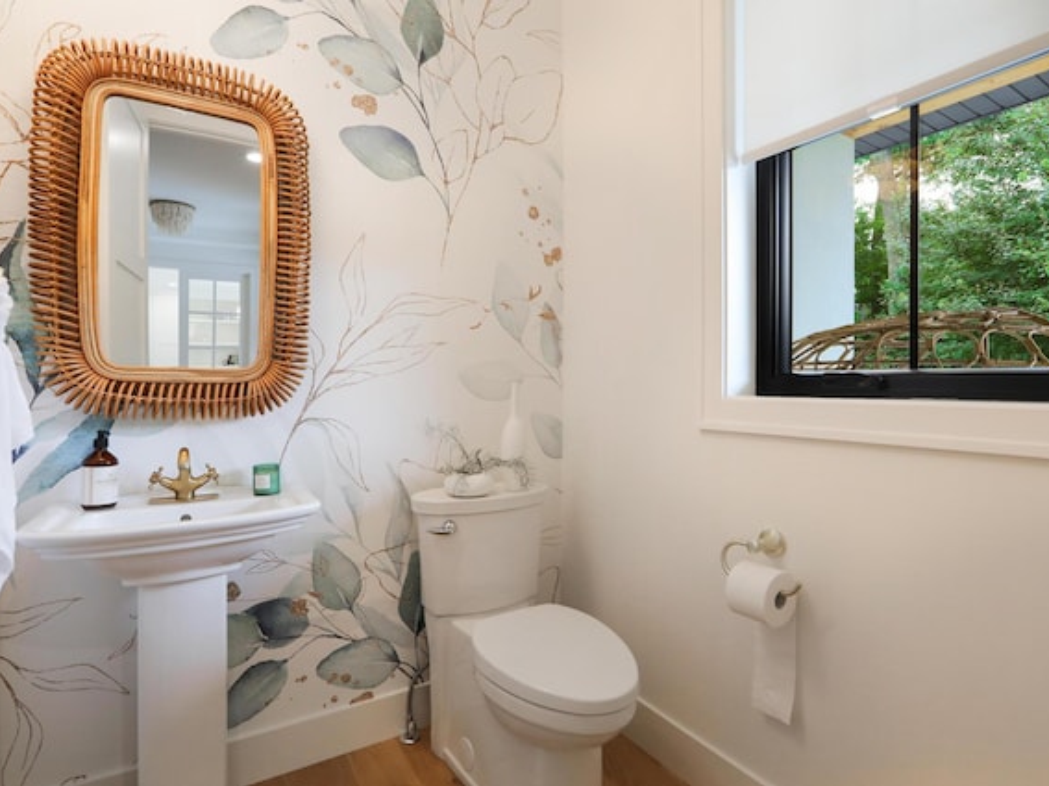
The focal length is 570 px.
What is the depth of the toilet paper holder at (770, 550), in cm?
134.1
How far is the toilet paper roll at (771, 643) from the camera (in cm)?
127.8
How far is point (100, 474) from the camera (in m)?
1.32
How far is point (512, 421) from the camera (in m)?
1.82
